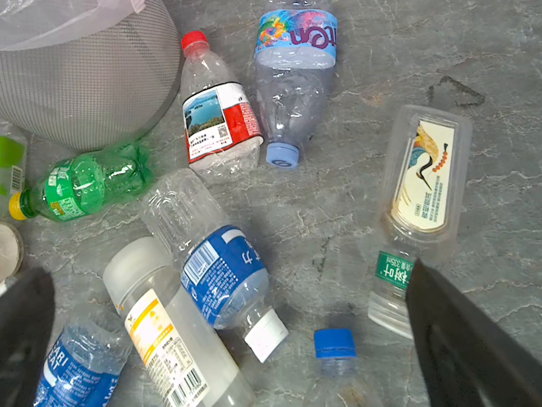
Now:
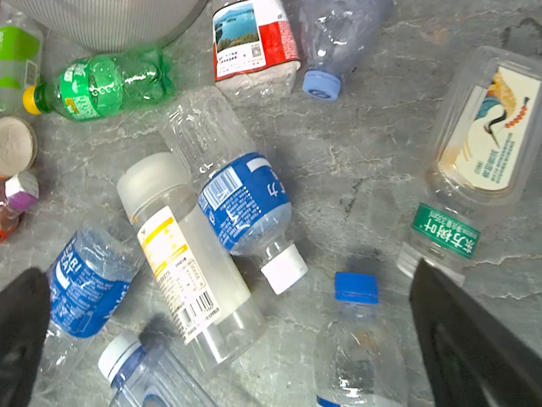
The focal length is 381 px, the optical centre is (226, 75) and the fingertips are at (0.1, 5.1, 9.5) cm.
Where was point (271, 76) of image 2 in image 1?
[238, 153]
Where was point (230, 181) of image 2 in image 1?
[208, 254]
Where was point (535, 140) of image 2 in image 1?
[458, 180]
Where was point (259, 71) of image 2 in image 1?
[227, 149]
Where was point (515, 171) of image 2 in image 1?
[447, 209]
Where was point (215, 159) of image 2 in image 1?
[193, 235]
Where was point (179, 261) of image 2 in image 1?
[166, 342]
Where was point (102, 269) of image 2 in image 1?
[89, 360]
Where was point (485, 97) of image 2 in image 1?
[413, 148]
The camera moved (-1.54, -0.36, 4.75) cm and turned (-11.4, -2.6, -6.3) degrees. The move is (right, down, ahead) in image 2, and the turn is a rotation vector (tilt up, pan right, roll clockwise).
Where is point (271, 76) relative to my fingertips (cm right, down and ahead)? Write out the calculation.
Same point in image 1: (238, 153)
Lens distortion: small
Without the rotation = (238, 153) rotated by (11.4, 2.6, 6.3) degrees = (251, 78)
Disparity in x = 251 − 271 = -20 px
Pixels from centre = 251 − 226 = 25 px
Depth = (focal length × move right − pixels from centre × move ahead) ÷ disparity = (381 × (-1.54) − 25 × 4.75) ÷ (-20) = (-586.74 − 118.75) ÷ (-20) = -705.49 ÷ (-20) = 35.3 cm
Right of the camera = (x − centre x) × depth ÷ focal length = (271 − 226) × 35.3 ÷ 381 = 4.2 cm
Down from the camera = (y − centre y) × depth ÷ focal length = (76 − 75) × 35.3 ÷ 381 = 0.1 cm
From the fingertips = (right, down, depth) − fingertips = (4.2, 0.1, 35.3) − (0.1, 5.1, 9.5) = (4.1, -5.0, 25.8) cm
If I closed now, would that point be between the fingertips? no
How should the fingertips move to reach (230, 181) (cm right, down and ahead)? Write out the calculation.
Same point in image 1: (208, 254)
Lens distortion: small
Without the rotation = (208, 254) rotated by (11.4, 2.6, 6.3) degrees = (212, 166)
Disparity in x = 212 − 230 = -18 px
Pixels from centre = 212 − 226 = -14 px
Depth = (focal length × move right − pixels from centre × move ahead) ÷ disparity = (381 × (-1.54) − (-14) × 4.75) ÷ (-18) = (-586.74 − (-66.5)) ÷ (-18) = -520.24 ÷ (-18) = 28.9 cm
Right of the camera ≈ 0.3 cm
Down from the camera ≈ 7.5 cm
From the fingertips = (right, down, depth) − fingertips = (0.3, 7.5, 28.9) − (0.1, 5.1, 9.5) = (0.2, 2.4, 19.4) cm
If I closed now, would that point be between the fingertips? no
